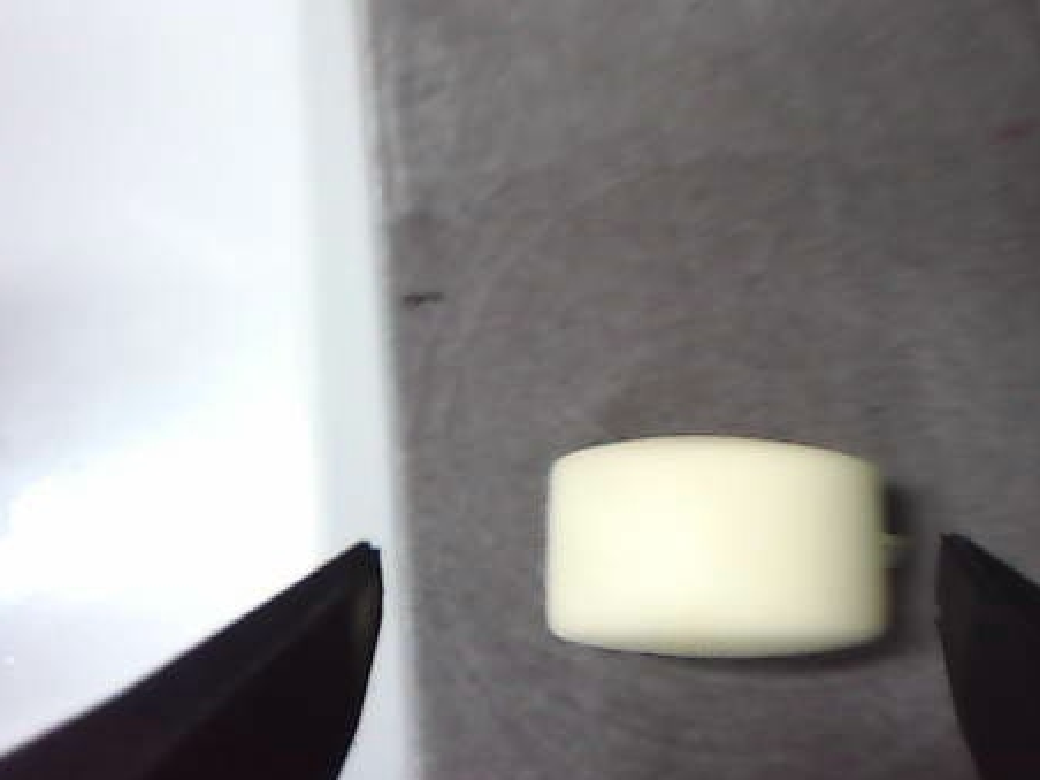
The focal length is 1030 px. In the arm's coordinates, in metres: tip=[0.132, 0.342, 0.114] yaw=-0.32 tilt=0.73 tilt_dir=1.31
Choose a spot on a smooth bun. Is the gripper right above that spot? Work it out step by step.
Smooth bun: at (714, 541)
Spot straight below the gripper: (675, 611)
Gap right in the picture ≈ 0.007 m
Gap up in the picture ≈ 0.012 m
Picture right, in the arm's axes = (cos(yaw), sin(yaw)) = (cos(-0.32), sin(-0.32)) = (0.949, -0.315)
Picture up, in the arm's axes = (-sin(yaw), cos(yaw)) = (0.315, 0.949)
Move = gap right · picture right + gap up · picture up = 0.007 · (0.949, -0.315) + 0.012 · (0.315, 0.949) = (0.010, 0.009) m
Target = tip + move = (0.132, 0.342) + (0.010, 0.009) = (0.142, 0.351) m
Length of the move = √(0.010² + 0.009²) = 0.013 m
Lined up (within 0.02 m)? 0.013 < 0.02, so yes
